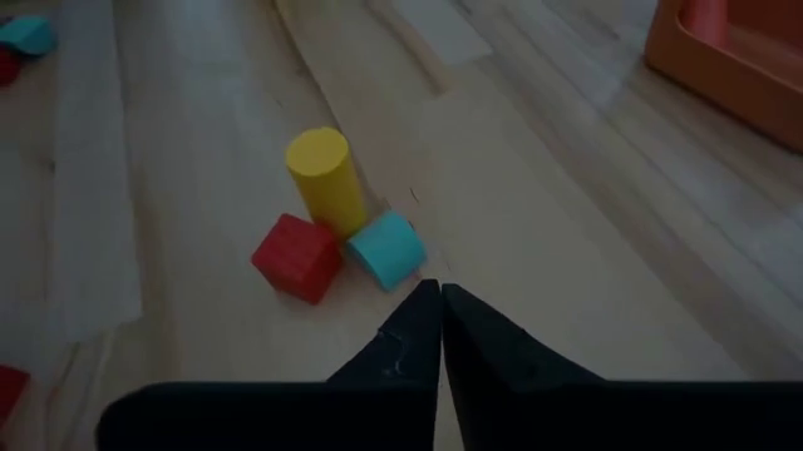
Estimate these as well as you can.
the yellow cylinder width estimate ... 2.8 cm
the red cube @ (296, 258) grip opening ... 3.9 cm
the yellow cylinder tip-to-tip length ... 5.8 cm
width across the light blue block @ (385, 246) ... 3.2 cm
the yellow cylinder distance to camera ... 18.5 cm
